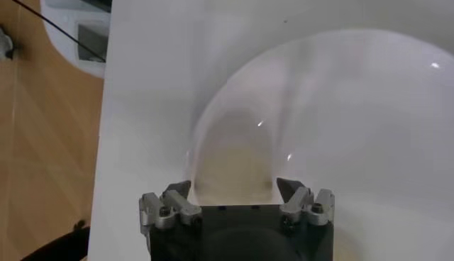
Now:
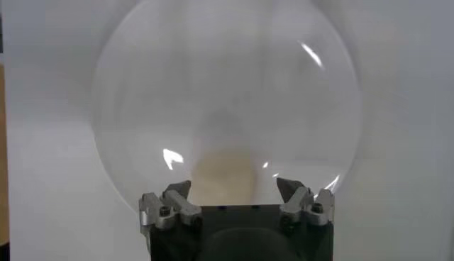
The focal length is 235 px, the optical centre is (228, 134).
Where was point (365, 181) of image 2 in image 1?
out of view
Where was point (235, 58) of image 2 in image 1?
[353, 125]
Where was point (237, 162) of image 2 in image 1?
[336, 245]
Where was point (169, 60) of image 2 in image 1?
[274, 120]
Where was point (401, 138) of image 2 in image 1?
out of view
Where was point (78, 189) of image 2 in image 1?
hidden
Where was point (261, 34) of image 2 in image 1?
[391, 101]
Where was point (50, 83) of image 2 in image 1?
[142, 128]
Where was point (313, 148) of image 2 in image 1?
[440, 246]
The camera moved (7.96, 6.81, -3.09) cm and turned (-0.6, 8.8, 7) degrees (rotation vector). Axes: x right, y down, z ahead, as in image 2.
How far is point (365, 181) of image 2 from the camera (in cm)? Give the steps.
Same point in image 1: out of view, so can't triangulate
Depth by eye ≈ 30.8 cm
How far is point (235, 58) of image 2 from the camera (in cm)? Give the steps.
Same point in image 1: (353, 125)
Lens distortion: small
Without the rotation = (353, 125) rotated by (0.6, -8.8, -7) degrees = (308, 111)
Disparity in x = 308 - 235 = 73 px
Pixels from centre = 308 - 228 = 80 px
Depth = (focal length · move right - pixels from centre · move ahead) / disparity = (235 · 7.96 - 80 · (-3.09)) / 73 = (1870.6 - (-247.2)) / 73 = 2117.8 / 73 = 29.0 cm
